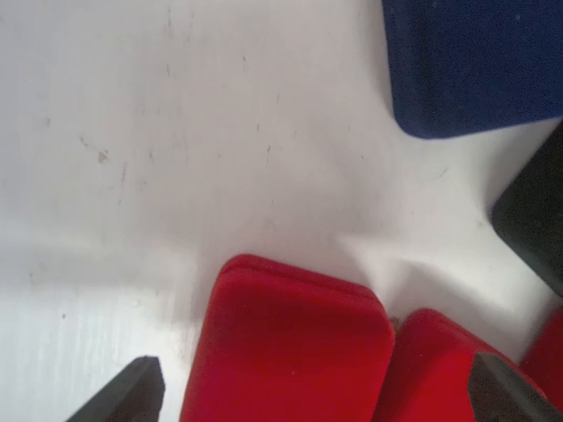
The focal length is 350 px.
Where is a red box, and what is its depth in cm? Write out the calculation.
Position in the image: (298, 332)
Edges: (197, 347), (377, 396)
Size in pixels = sqrt((377 - 197)^2 + (396 - 347)^2) = 187 px
Actual size ≈ 5.9 cm
Distance = focal length * actual size / size in pixels = 350 * 5.9 / 187 = 11.0 cm
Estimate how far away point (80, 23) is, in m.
0.11
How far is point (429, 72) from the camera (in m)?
0.11
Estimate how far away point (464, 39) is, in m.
0.11
